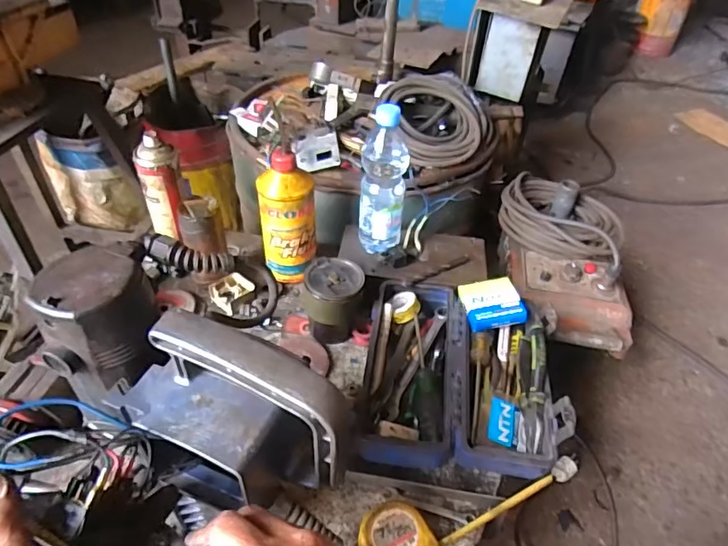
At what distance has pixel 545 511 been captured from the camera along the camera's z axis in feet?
2.860

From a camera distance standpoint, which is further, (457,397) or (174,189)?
(174,189)

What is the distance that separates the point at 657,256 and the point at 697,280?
14.9 centimetres

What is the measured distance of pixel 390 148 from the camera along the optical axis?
709 millimetres

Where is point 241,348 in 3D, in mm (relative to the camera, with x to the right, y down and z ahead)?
(-88, 54, 363)

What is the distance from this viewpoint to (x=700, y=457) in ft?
3.137

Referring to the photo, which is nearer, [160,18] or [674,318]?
[674,318]

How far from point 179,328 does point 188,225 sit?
42.4 cm

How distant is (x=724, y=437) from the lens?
3.252 ft

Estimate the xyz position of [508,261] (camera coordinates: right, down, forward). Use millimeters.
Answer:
(278, -23, 951)

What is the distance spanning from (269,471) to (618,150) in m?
1.879

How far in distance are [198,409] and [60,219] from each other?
1063 mm

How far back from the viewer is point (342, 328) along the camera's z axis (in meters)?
0.759

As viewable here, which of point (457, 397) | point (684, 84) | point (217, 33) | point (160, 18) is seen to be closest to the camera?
point (457, 397)

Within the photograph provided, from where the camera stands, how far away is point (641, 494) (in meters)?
0.899

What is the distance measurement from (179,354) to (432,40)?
140.1 cm

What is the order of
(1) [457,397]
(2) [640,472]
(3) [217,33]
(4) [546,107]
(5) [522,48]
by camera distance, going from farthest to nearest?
(4) [546,107], (3) [217,33], (5) [522,48], (2) [640,472], (1) [457,397]

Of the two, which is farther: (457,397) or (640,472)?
(640,472)

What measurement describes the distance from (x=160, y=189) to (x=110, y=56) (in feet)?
5.118

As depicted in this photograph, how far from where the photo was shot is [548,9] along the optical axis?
3.556 ft

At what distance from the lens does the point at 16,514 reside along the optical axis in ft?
0.984

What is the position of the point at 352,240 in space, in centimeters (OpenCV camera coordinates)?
(-1.9, -5.3, 81.4)

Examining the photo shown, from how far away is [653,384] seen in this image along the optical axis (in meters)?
1.084
